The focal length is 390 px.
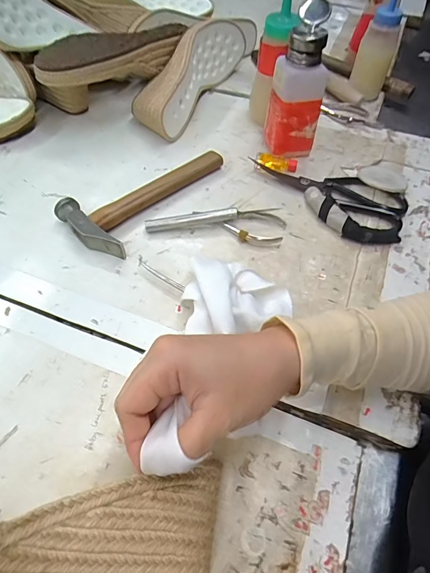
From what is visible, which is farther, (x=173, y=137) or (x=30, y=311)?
(x=173, y=137)

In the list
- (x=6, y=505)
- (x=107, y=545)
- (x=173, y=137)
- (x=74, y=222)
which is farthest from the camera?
(x=173, y=137)

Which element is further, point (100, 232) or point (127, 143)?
point (127, 143)

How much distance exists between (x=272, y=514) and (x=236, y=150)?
416 mm

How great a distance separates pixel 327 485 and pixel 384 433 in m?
0.06

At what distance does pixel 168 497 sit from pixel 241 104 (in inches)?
21.16

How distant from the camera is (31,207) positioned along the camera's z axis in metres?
0.44

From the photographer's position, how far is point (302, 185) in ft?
1.52

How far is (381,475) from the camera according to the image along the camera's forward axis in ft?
0.98

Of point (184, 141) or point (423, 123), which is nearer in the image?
point (184, 141)

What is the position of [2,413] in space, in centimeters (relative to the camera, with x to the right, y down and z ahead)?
(-16.6, 9.9, 30.1)

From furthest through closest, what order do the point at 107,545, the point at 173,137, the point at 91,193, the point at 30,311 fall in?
the point at 173,137 → the point at 91,193 → the point at 30,311 → the point at 107,545

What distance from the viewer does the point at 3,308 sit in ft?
1.18

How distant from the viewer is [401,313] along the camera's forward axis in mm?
285

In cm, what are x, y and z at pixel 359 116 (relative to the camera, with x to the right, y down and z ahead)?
(20.8, -24.5, 55.4)

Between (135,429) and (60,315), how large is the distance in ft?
0.57

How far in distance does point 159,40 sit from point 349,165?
0.31 meters

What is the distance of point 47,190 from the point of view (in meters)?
0.46

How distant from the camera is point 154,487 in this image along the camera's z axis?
0.22 metres

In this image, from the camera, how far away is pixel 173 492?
0.22 m

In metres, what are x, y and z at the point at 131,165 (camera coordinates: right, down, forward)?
(-0.106, -0.155, 0.493)

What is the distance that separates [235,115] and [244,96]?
5.4 centimetres

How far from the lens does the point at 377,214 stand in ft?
1.44
